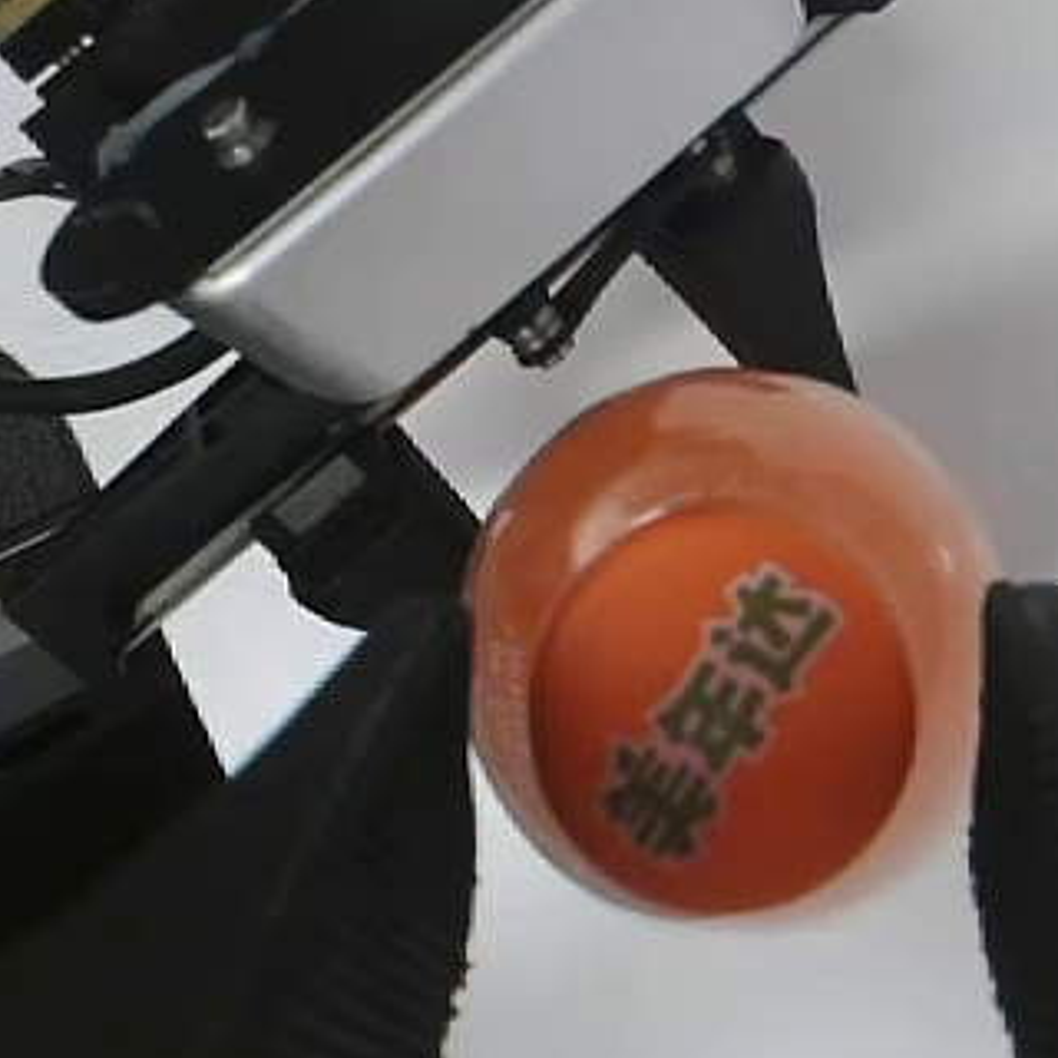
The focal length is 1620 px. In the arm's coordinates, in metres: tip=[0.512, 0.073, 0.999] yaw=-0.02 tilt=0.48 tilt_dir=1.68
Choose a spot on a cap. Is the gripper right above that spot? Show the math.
Cap: pixel (722, 702)
Going straight down, the gripper lands at: (729, 717)
Gap right in the picture: about 0.000 m
Gap up in the picture: about 0.002 m
Picture right, in the arm's axes = (cos(yaw), sin(yaw)) = (cos(-0.02), sin(-0.02)) = (1.000, -0.020)
Picture up, in the arm's axes = (-sin(yaw), cos(yaw)) = (0.020, 1.000)
Move = gap right * picture right + gap up * picture up = 0.000 * (1.000, -0.020) + 0.002 * (0.020, 1.000) = (0.000, 0.002) m
New position = tip + move = (0.512, 0.073) + (0.000, 0.002) = (0.512, 0.075) m
Distance to move = sqrt(0.000^2 + 0.002^2) = 0.002 m
Lined up (within 0.02 m)? 0.002 < 0.02, so yes
